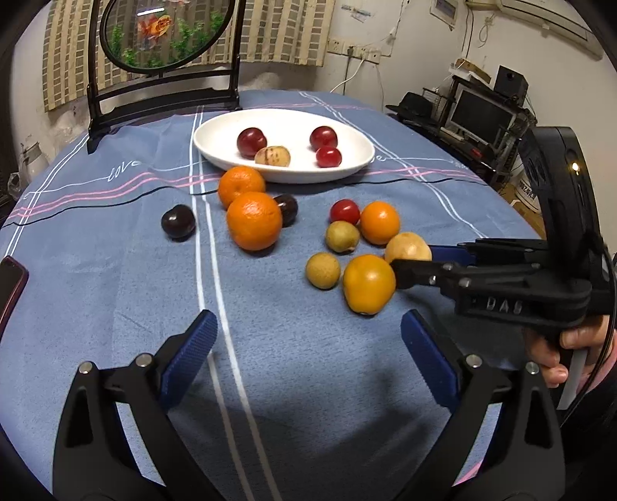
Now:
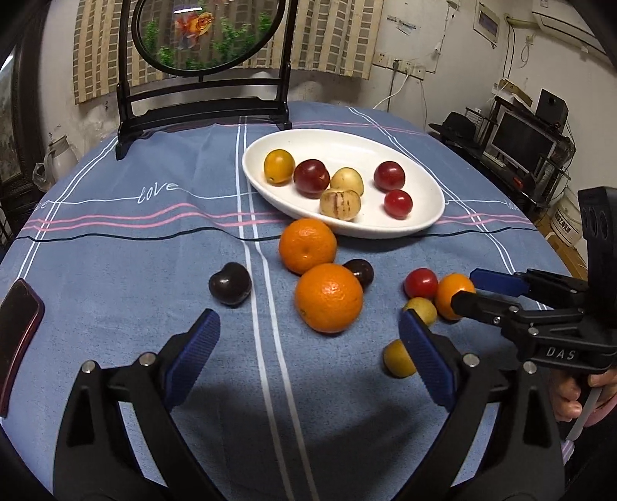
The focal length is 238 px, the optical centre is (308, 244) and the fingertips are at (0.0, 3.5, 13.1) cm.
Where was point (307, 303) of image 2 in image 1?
[233, 220]
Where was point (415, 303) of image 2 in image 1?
[334, 225]
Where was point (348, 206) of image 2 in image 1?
[277, 158]
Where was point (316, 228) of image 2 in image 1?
[245, 170]
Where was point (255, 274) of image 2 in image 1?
[199, 214]
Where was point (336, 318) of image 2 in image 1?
[256, 229]
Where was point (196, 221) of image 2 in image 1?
[155, 184]
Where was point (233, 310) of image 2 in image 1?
[181, 243]
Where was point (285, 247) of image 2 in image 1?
[221, 189]
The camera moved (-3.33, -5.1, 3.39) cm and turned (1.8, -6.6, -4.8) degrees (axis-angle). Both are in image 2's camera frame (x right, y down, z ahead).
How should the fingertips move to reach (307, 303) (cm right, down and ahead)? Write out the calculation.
Same point in image 1: (233, 220)
Lens distortion: small
Corrected for the turn = (233, 220) rotated by (-1.8, 6.6, 4.8) degrees = (264, 223)
Shift in y = 223 − 303 = -80 px
Pixels from centre = 223 − 244 = -21 px
Depth = (focal length × move down − pixels from centre × move ahead) ÷ shift = (238 × (-5.1) − (-21) × 3.39) ÷ (-80) = (-1213.8 − (-71.19)) ÷ (-80) = -1142.61 ÷ (-80) = 14.3 cm
Right of the camera = (x − centre x) × depth ÷ focal length = (307 − 308) × 14.3 ÷ 238 = -0.1 cm
Down from the camera = (y − centre y) × depth ÷ focal length = (303 − 244) × 14.3 ÷ 238 = 3.5 cm
From the fingertips = (right, down, depth) − fingertips = (-0.1, 3.5, 14.3) − (0.0, 3.5, 13.1) = (-0.1, 0.0, 1.2) cm
Between the fingers? maybe
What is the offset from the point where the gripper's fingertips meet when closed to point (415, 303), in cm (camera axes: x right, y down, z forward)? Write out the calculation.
Same point in image 1: (334, 225)
Lens distortion: too large to triangulate
Depth by eye ≈ 15.9 cm
Right of the camera ≈ 7.8 cm
Down from the camera ≈ 4.3 cm
From the fingertips = (right, down, depth) − fingertips = (7.8, 4.3, 15.9) − (0.0, 3.5, 13.1) = (7.8, 0.8, 2.8) cm
Between the fingers? no
